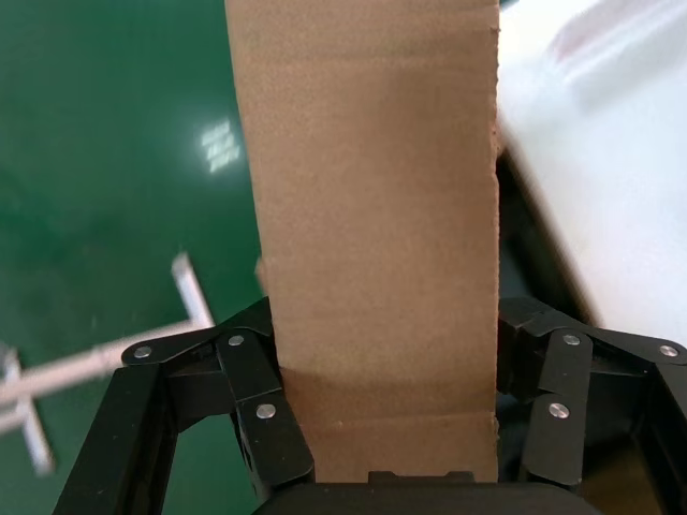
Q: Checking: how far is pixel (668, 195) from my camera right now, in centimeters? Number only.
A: 49.8
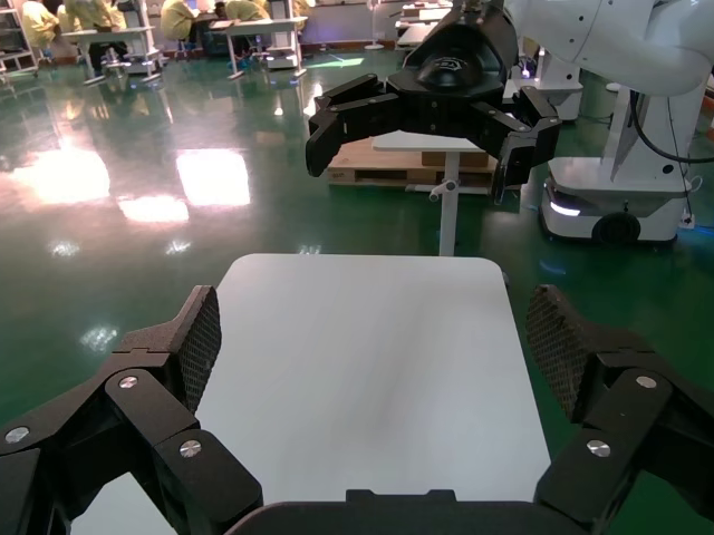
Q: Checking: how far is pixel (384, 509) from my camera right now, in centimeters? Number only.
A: 7.1
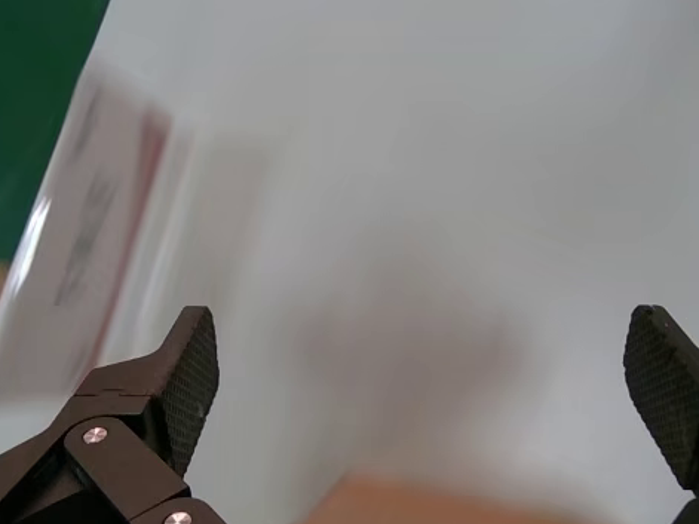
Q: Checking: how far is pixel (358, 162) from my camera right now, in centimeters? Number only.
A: 41.9
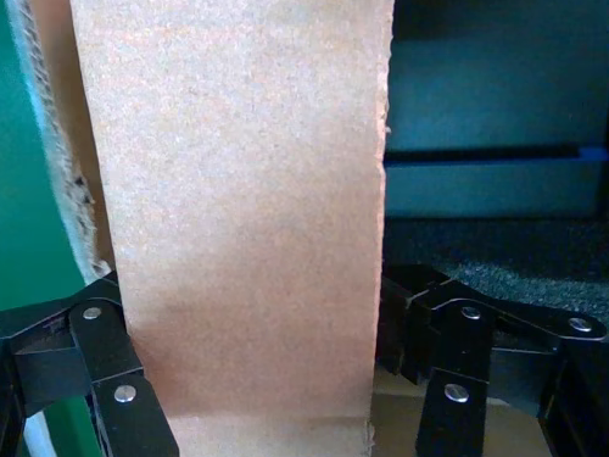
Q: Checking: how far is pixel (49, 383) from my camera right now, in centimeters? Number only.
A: 11.0
